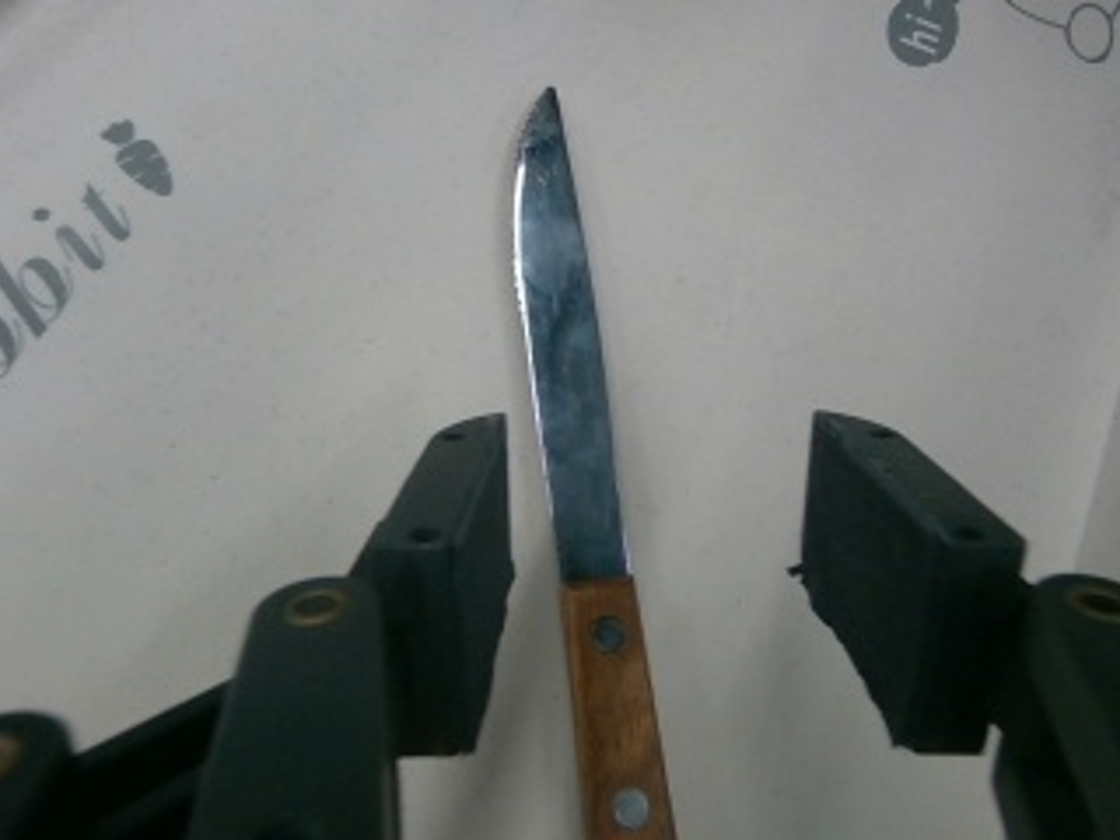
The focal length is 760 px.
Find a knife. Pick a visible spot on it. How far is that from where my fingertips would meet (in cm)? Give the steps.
Where the fingertips would meet: at (663, 470), depth ≈ 11.4 cm
Knife: at (617, 729), depth ≈ 11.4 cm
Ahead = object depth − fingertip depth = 11.4 − 11.4 = 0.0 cm
Right of the fingertips ≈ -0.7 cm
Down from the fingertips ≈ 3.9 cm
Distance = √(ahead² + right² + down²) = √(0.0² + (-0.7)² + 3.9²) = 4.0 cm
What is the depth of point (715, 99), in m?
0.184
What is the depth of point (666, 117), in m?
0.180
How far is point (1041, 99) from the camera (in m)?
0.201
